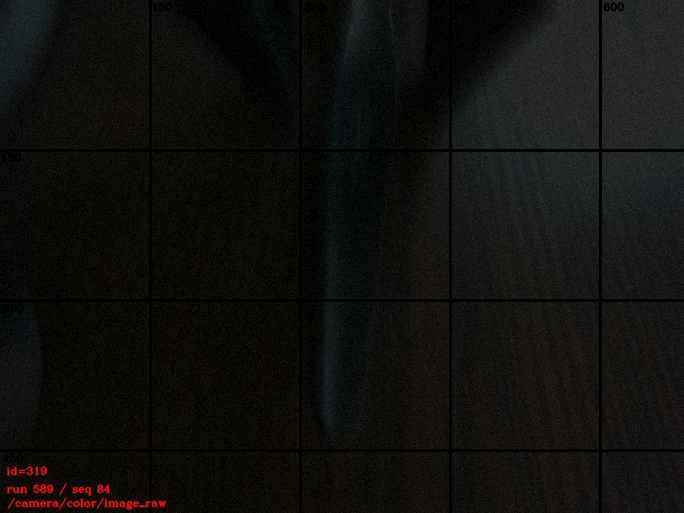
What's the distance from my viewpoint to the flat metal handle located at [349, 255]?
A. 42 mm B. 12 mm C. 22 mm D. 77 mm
D. 77 mm
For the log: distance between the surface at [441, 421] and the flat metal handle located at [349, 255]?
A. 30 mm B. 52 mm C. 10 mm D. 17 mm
A. 30 mm
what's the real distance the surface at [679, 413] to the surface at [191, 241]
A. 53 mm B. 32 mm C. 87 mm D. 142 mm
C. 87 mm
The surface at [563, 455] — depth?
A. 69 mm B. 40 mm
A. 69 mm
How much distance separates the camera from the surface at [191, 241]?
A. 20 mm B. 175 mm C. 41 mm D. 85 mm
D. 85 mm
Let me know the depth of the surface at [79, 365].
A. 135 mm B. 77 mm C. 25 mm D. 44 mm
B. 77 mm
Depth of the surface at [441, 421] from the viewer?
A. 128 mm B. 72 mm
B. 72 mm
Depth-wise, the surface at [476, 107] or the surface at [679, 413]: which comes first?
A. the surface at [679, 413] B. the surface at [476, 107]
A. the surface at [679, 413]
